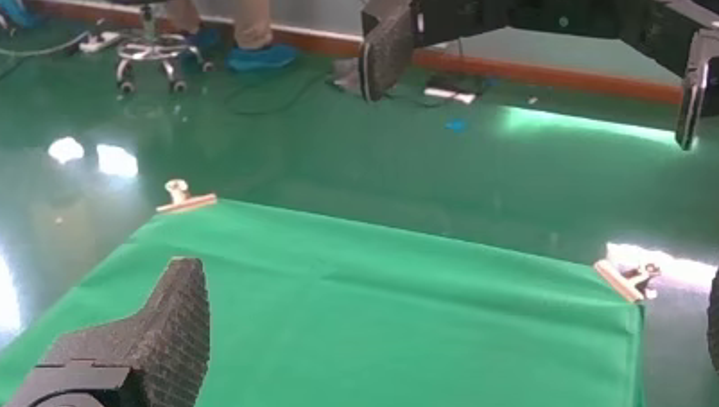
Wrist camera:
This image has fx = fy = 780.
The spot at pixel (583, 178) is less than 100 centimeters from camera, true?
no
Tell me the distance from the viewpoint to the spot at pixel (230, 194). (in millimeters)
roughly 2478 millimeters
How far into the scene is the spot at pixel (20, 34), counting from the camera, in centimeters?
roughly 369.0 centimeters
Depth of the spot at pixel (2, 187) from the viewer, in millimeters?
roughly 2518 millimeters
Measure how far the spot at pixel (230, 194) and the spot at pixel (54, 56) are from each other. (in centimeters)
roughly 145.4 centimeters
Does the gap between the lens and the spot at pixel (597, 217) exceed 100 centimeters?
yes
